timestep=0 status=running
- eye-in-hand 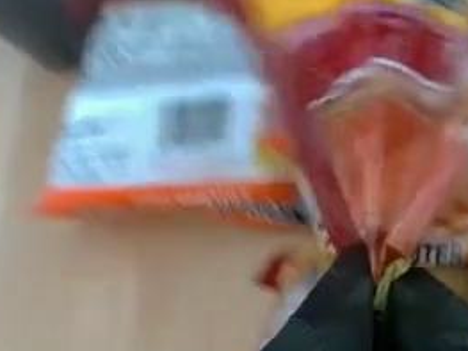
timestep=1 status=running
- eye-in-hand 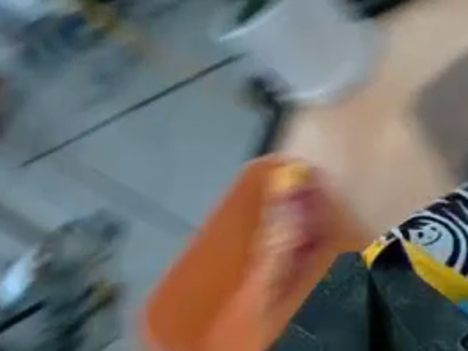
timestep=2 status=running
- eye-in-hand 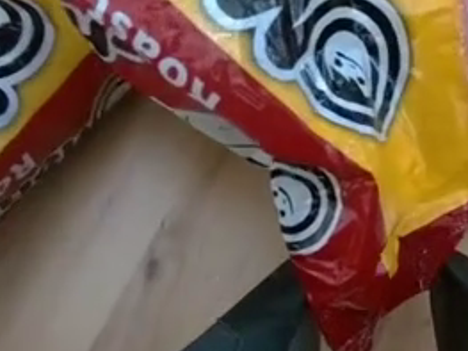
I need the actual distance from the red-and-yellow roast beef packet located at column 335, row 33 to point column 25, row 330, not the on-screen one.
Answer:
That's roughly 0.083 m.
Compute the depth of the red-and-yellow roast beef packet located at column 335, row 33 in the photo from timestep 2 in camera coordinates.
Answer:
About 0.079 m.
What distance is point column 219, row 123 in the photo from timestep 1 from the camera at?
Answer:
3.026 m.
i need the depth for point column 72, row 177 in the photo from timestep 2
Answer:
Estimated at 0.124 m.
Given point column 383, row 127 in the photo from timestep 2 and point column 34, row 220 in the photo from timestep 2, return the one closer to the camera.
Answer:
Point column 383, row 127 in the photo from timestep 2 sits closer.
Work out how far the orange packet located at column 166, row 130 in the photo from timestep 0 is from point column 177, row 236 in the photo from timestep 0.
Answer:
That's roughly 0.046 m.
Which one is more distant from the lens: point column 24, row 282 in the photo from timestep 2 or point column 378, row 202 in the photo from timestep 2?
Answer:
Point column 24, row 282 in the photo from timestep 2 lies farther out.
